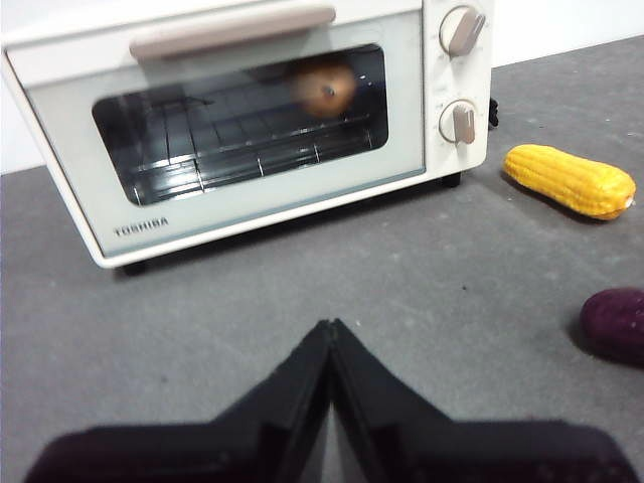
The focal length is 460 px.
is the point at (456,128) closer than 0.7 metres to the camera
Reply YES or NO.
Answer:
YES
Which object, the oven at pixel (253,192) or the point at (623,380), has more distance to the camera? Use a full sentence.
Answer:
Between the point at (623,380) and the oven at pixel (253,192), the one that lies farther from the camera is the oven at pixel (253,192).
Looking at this photo, is the point at (383,203) farther from the camera than the point at (176,280)? Reply YES or NO.
Answer:
YES
Which one is closer up, the point at (215,321) or the point at (363,442)? Use a full sentence.
Answer:
Between the point at (215,321) and the point at (363,442), the one that comes first in depth is the point at (363,442).
Depth of the point at (74,424) from the viewer? (in metres) Use a full sentence.
Answer:
Measured from the camera, the point at (74,424) is 0.278 metres away.
